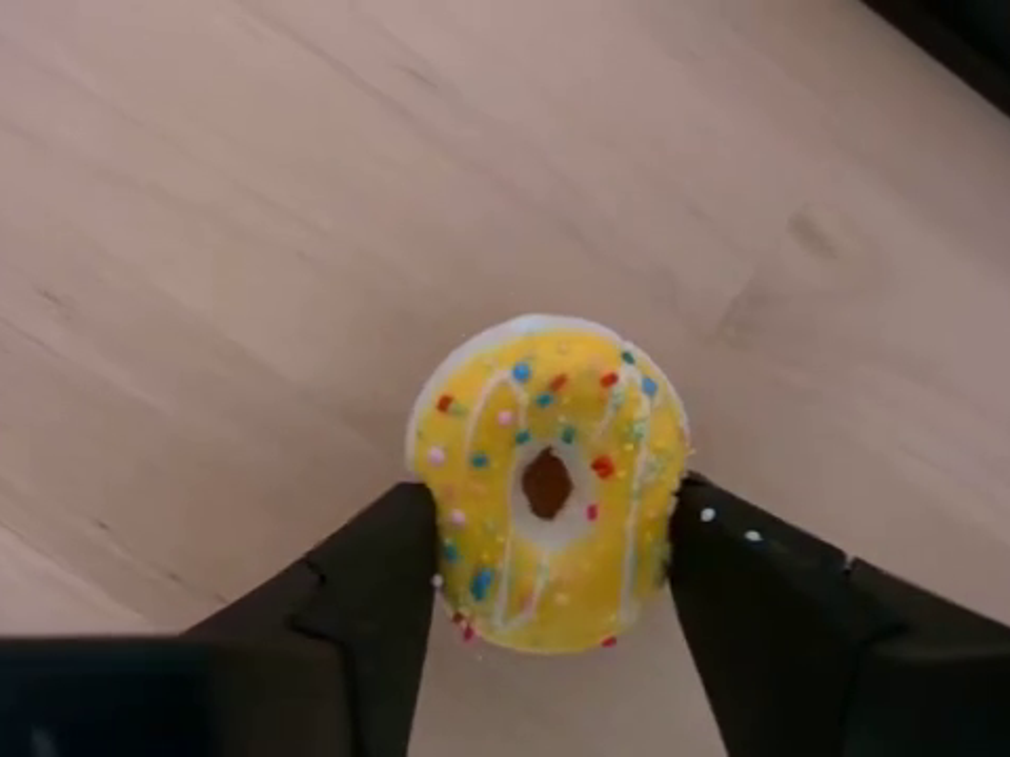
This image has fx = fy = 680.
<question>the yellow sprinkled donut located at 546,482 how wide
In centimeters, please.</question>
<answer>About 3.6 cm.</answer>
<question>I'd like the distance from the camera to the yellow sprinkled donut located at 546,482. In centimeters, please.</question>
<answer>About 9.7 cm.</answer>
